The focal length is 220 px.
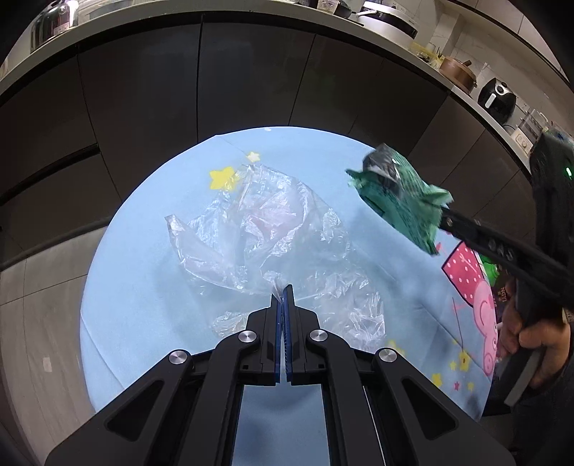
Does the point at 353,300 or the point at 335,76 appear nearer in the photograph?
the point at 353,300

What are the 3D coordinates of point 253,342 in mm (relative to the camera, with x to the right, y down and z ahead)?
(-10, 38, 75)

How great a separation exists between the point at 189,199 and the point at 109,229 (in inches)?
3.72

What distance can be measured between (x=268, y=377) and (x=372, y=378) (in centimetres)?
3.7

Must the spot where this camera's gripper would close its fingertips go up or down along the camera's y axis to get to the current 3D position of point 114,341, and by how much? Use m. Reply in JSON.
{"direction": "down", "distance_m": 0.048}

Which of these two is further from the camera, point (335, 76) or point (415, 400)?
point (335, 76)

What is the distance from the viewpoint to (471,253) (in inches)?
10.75

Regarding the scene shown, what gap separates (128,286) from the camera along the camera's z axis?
15.5 cm

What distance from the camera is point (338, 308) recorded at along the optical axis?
0.140 metres

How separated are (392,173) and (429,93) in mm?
1222

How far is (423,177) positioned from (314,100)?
1036 mm

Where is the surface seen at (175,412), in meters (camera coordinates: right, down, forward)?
(-0.031, 0.051, 0.045)

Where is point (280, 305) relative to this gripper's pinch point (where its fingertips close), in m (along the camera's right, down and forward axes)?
(0.000, -0.001, -0.018)

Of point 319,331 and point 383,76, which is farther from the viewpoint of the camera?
point 383,76

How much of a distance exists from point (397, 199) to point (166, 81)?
629 millimetres

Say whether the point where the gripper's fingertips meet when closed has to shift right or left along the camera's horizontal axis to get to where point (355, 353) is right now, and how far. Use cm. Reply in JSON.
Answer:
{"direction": "right", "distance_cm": 2.9}

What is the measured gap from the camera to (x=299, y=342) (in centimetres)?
8.0

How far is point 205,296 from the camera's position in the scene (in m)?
0.161

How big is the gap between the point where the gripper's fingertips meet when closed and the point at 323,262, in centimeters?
4.0

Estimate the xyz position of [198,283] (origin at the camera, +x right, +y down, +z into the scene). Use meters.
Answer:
(-0.066, 0.034, 0.165)

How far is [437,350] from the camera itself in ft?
0.589

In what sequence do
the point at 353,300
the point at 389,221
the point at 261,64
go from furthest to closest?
the point at 261,64 → the point at 389,221 → the point at 353,300

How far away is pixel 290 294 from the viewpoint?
11.5 cm

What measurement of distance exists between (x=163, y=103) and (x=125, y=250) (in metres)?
0.539

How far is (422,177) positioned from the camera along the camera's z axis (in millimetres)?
1260

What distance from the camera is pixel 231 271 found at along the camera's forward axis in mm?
142

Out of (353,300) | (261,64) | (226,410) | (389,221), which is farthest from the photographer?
(261,64)
